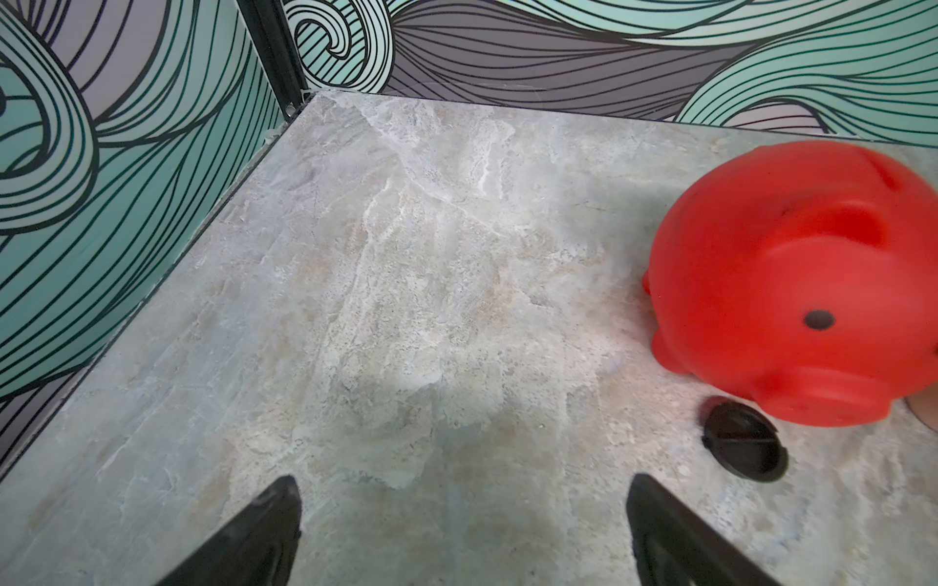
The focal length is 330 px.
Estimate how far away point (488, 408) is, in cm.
18.0
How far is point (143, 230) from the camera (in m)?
0.255
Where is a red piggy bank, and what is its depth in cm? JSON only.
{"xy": [789, 282], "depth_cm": 11.6}
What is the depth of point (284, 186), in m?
0.297
